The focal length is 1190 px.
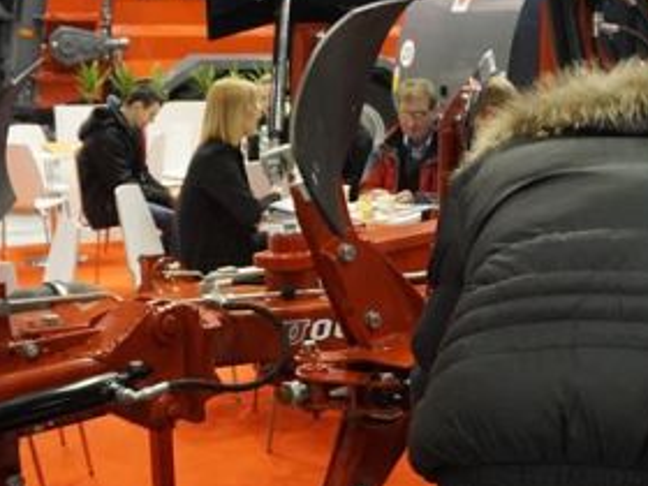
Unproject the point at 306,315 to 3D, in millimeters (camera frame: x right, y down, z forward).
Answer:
(-32, 149, 2446)

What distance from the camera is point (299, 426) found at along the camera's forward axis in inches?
185

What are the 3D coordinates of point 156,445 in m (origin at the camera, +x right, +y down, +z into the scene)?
(-0.41, 0.50, 3.01)

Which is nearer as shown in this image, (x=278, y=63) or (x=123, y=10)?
(x=278, y=63)

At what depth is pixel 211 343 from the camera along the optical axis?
233 cm

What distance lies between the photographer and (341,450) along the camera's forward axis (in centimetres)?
224

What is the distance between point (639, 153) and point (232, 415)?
3638mm

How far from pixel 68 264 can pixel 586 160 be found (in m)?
3.84

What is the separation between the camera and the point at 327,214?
6.97 ft

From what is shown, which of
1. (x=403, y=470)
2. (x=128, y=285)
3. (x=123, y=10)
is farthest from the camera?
(x=123, y=10)

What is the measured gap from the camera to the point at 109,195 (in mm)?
5659

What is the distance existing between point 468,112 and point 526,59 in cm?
116

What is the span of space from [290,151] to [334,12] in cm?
41

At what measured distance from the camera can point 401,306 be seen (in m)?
2.25

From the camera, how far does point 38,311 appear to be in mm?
2510

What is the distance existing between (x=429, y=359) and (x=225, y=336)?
2.89 feet

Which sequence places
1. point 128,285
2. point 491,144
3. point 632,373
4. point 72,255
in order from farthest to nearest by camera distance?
point 128,285
point 72,255
point 491,144
point 632,373

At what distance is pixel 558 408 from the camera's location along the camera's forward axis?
124 centimetres

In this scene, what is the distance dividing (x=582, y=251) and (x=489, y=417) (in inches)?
8.3

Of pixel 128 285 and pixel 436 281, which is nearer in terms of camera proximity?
pixel 436 281

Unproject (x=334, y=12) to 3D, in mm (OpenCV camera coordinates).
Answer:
(25, -450, 2380)

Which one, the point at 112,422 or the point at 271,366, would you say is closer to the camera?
the point at 271,366

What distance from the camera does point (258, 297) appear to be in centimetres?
253
